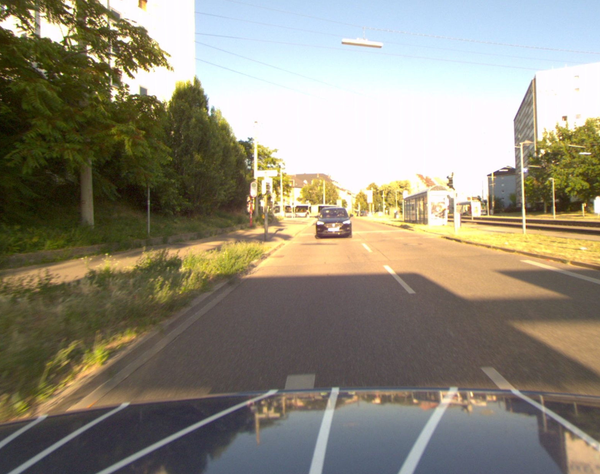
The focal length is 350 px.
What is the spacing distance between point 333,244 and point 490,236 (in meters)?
7.90

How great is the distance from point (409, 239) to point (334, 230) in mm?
3732

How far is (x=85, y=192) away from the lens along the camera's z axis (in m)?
12.6

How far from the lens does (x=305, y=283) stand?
26.3 feet

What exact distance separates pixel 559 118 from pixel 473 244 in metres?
82.1

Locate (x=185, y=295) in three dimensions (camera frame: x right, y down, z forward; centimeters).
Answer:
(-189, 98, 630)

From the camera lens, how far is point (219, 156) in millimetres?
21331

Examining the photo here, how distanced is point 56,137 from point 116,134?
4.24ft

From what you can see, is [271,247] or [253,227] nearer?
[271,247]

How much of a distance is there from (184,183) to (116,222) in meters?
6.90

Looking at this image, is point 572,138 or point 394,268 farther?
point 572,138

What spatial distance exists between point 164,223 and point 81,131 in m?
7.22

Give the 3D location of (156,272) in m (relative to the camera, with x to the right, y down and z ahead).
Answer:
(-2.85, 0.69, 7.50)

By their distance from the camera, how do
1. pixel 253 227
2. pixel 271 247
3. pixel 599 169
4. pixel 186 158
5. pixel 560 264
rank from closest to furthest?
pixel 560 264
pixel 271 247
pixel 186 158
pixel 253 227
pixel 599 169

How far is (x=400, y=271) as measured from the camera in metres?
8.82

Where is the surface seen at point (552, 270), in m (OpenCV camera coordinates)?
(6.23, 0.83, 8.02)

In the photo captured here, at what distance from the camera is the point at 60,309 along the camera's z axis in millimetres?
5675

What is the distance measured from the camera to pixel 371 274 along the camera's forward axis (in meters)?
8.61

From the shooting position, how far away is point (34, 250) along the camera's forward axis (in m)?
9.90

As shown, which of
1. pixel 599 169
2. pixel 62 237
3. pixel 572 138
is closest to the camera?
pixel 62 237

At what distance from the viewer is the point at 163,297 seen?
20.3 ft

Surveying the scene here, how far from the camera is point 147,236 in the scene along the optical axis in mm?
13562

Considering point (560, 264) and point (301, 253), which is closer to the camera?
point (560, 264)
